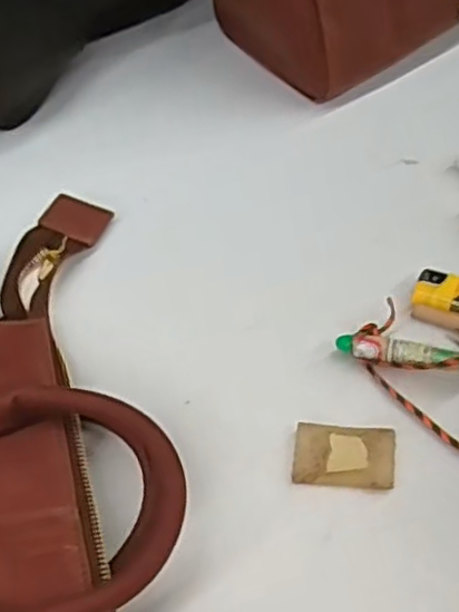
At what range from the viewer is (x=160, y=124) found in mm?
498

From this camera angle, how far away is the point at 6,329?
38.3cm

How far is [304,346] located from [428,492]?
100 mm

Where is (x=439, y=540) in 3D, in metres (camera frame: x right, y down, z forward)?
(0.093, 0.104, 0.312)

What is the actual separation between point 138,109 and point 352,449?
27.6 centimetres

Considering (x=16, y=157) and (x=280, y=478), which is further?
(x=16, y=157)

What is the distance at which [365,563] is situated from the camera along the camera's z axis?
30.9 cm

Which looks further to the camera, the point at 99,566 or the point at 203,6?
the point at 203,6

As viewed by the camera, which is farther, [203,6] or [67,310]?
[203,6]

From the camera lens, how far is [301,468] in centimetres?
33.8

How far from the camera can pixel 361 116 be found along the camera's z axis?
1.577ft

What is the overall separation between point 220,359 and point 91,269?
0.306ft

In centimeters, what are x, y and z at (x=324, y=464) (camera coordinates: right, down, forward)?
(4.4, 7.3, 33.6)

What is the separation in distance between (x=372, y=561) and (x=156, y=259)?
0.205 m

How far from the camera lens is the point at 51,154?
486 millimetres

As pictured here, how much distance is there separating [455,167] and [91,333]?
0.230 metres

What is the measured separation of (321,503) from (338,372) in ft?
0.232

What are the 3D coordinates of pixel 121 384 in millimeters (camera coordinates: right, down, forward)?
(-53, 40, 377)

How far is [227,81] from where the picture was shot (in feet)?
1.691

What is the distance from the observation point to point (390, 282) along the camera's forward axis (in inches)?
15.59

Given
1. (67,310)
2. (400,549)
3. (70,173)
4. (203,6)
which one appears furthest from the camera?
(203,6)

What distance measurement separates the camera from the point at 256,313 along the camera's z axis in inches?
15.61

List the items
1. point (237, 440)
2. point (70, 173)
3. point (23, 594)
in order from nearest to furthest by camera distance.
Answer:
point (23, 594) → point (237, 440) → point (70, 173)
